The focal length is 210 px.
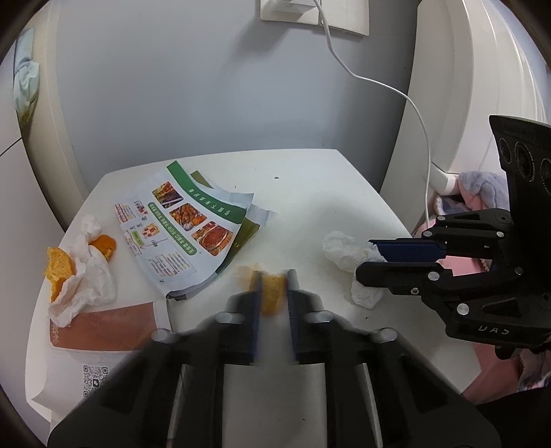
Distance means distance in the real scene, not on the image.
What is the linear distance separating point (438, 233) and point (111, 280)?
0.24 m

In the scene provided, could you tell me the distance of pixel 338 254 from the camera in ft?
0.44

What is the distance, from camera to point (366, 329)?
112 mm

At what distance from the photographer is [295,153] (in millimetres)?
291

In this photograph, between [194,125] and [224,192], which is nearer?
[224,192]

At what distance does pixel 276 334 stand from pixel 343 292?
0.175 feet

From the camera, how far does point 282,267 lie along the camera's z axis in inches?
5.85

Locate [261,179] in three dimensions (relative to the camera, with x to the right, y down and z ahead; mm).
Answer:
(-14, -51, 235)

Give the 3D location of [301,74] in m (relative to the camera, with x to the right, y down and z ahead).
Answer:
(0.042, -0.223, 0.257)

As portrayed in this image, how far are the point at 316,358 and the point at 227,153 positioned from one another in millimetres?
277

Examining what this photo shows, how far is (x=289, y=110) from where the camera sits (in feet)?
0.97

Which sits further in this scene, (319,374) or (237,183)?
(237,183)

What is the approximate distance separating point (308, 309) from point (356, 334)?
2.5 cm

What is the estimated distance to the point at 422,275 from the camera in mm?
94

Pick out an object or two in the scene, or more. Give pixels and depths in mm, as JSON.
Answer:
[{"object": "table", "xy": [310, 193], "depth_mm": 218}, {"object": "orange peel scrap", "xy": [270, 293], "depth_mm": 127}]

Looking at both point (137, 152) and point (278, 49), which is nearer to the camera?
point (278, 49)

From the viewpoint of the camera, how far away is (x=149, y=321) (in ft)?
0.34

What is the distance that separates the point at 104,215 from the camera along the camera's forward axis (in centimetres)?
18.1
